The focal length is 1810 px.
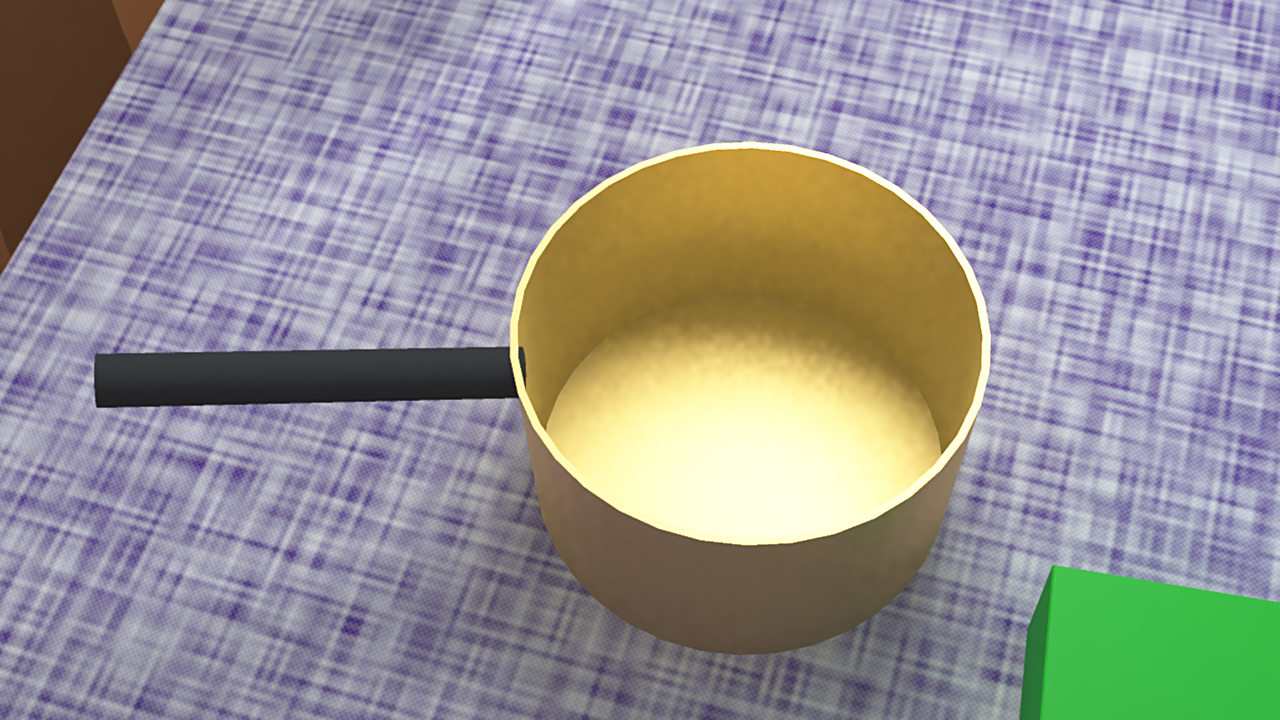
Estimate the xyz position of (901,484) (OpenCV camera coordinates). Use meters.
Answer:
(0.121, 0.058, 0.840)

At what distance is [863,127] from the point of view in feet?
3.147

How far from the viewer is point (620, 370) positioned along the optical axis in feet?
2.874

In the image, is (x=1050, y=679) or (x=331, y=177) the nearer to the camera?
(x=1050, y=679)

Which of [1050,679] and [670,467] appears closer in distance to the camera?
[1050,679]

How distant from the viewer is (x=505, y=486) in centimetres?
84.8

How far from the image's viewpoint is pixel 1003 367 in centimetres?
87.8

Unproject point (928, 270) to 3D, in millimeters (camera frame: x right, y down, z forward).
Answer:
(128, -40, 804)

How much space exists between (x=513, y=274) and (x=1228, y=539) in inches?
14.40

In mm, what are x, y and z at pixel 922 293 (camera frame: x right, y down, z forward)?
(128, -30, 820)

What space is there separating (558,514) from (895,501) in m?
0.152

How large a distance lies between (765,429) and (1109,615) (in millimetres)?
193

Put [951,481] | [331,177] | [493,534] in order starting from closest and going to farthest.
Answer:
[951,481] < [493,534] < [331,177]

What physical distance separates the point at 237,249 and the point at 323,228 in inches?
1.76

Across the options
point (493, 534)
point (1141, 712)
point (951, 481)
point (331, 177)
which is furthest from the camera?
point (331, 177)

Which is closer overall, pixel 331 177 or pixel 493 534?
pixel 493 534

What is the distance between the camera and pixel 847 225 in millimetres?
831

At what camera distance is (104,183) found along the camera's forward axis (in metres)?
0.949

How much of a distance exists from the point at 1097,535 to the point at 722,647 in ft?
0.598

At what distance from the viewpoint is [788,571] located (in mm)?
725

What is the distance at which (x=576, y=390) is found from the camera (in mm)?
870

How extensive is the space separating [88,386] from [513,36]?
0.300 m

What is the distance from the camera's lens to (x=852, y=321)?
2.904 ft
